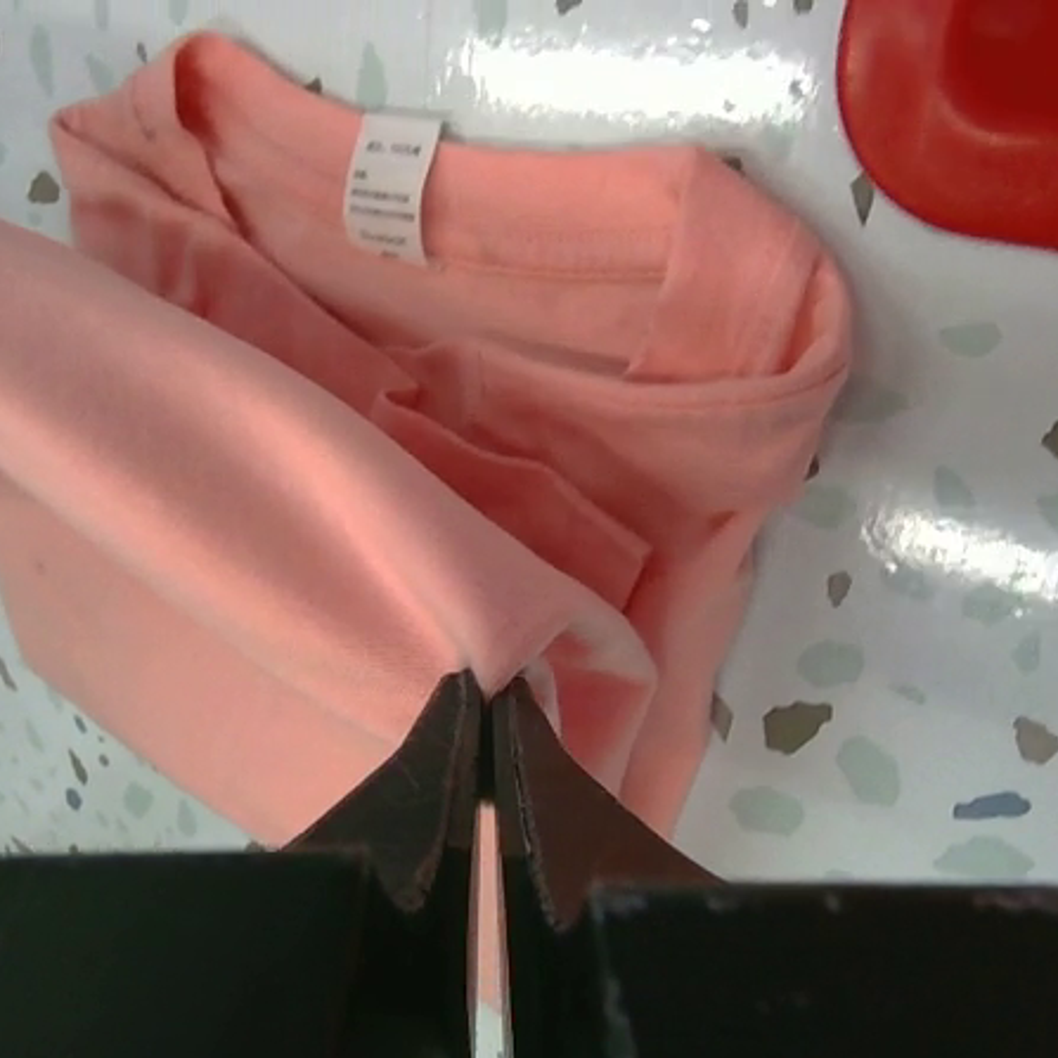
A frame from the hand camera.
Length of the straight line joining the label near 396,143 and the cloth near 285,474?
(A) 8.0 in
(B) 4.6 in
B
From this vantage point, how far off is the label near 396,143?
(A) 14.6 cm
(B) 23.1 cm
B
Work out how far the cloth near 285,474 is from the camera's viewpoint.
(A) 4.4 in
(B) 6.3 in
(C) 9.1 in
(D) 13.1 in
B
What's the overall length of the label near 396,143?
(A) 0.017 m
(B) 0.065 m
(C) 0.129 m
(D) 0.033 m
D
